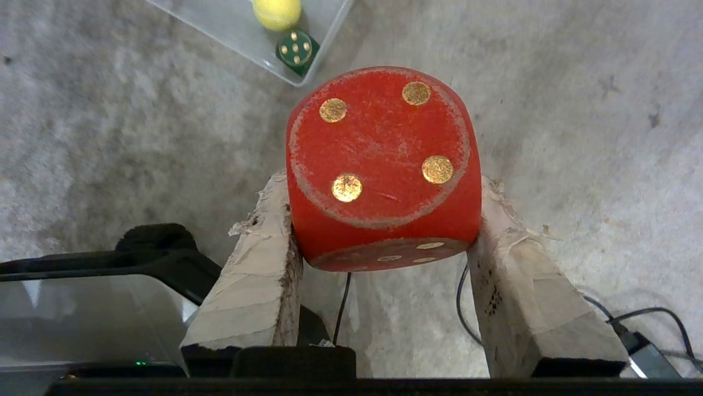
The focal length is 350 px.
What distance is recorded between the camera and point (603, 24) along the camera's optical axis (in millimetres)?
489

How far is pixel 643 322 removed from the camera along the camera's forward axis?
1.857ft

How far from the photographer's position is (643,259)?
0.55 meters

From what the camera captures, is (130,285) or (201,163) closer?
(130,285)

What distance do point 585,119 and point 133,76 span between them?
686mm

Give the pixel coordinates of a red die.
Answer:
(383, 165)

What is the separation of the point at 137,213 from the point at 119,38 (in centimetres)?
27.2

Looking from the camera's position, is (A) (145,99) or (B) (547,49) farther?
(A) (145,99)

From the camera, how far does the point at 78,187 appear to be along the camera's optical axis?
0.58m

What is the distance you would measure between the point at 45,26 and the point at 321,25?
16.85 inches

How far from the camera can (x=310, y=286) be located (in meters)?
0.58

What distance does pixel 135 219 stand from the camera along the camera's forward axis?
22.90 inches

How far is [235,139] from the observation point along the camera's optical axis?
21.60 inches

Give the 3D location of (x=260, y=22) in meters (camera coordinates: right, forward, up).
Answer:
(-0.134, 0.514, 0.260)

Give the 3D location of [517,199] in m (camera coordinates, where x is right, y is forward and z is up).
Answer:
(0.254, 0.536, 0.001)

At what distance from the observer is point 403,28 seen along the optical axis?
506 millimetres

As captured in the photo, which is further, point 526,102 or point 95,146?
point 95,146

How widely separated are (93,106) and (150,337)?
0.42 m
